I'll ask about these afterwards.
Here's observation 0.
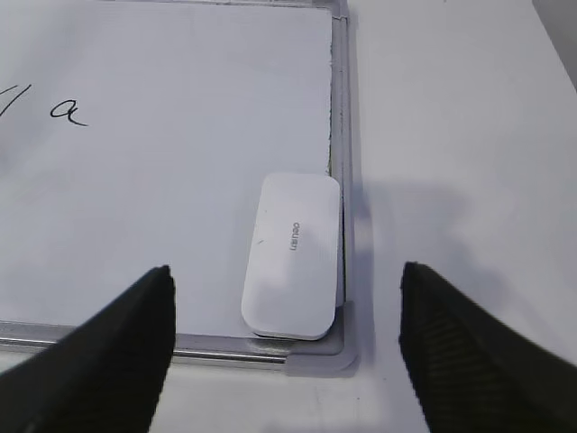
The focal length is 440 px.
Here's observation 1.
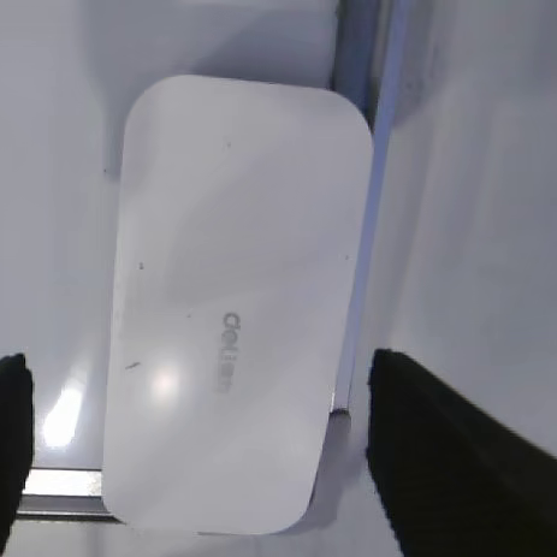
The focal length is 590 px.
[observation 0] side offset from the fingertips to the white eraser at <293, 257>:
right by 0.8 centimetres
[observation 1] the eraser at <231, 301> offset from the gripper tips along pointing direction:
3.9 centimetres
